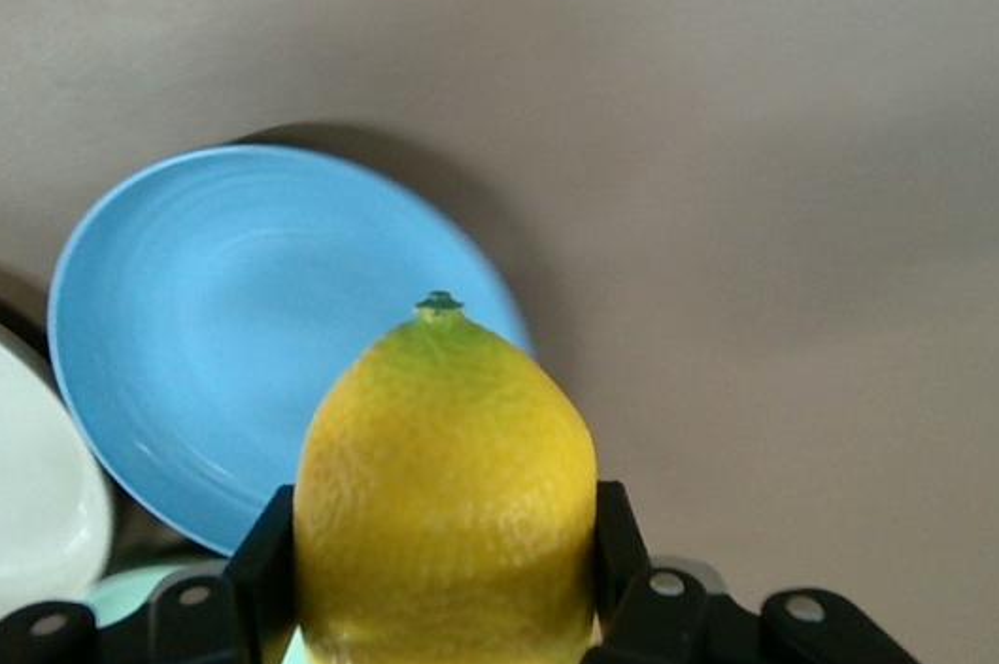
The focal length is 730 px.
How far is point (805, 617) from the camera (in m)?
0.102
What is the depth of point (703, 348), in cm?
30.3
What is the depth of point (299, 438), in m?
0.341
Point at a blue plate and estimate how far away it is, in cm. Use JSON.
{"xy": [223, 283], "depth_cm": 31.6}
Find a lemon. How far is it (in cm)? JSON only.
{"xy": [446, 487], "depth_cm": 12.6}
